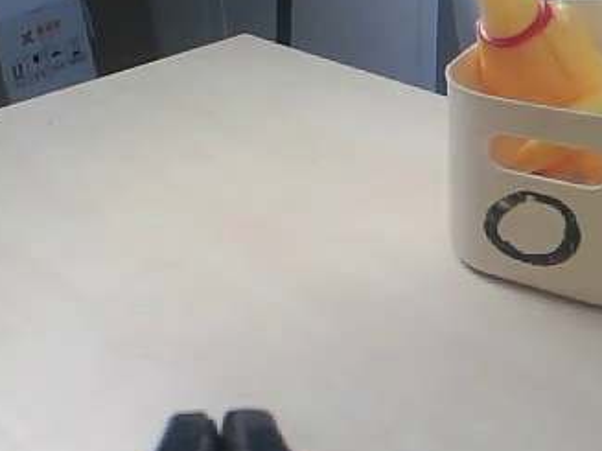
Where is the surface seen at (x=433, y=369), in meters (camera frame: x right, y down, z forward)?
(0.083, 0.091, 0.584)

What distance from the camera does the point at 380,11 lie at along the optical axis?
5.029ft

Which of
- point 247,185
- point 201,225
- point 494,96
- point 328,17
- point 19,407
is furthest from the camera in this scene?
point 328,17

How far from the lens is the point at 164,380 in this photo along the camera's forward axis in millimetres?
581

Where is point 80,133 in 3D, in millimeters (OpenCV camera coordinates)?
(-233, -98, 944)

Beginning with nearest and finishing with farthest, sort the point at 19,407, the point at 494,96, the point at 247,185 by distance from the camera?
the point at 19,407
the point at 494,96
the point at 247,185

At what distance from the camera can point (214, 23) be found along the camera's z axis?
202.9cm

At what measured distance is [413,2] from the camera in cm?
145.6

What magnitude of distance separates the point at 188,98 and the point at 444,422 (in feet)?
1.91

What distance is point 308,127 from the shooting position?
0.93 metres

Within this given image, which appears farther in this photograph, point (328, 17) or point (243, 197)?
point (328, 17)

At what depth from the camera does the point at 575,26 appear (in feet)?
2.07

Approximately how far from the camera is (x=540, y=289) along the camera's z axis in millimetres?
658

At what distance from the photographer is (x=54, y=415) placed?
55.3cm

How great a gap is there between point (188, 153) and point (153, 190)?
0.08 meters

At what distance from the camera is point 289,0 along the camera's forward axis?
1.30 metres

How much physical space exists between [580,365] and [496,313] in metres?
0.07

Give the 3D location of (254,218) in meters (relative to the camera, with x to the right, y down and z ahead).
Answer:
(-0.039, -0.006, 0.765)

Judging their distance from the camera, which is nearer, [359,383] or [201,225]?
[359,383]

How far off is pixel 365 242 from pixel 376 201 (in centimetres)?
6.8

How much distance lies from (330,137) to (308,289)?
0.899 feet

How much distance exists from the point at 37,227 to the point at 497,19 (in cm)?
41.0
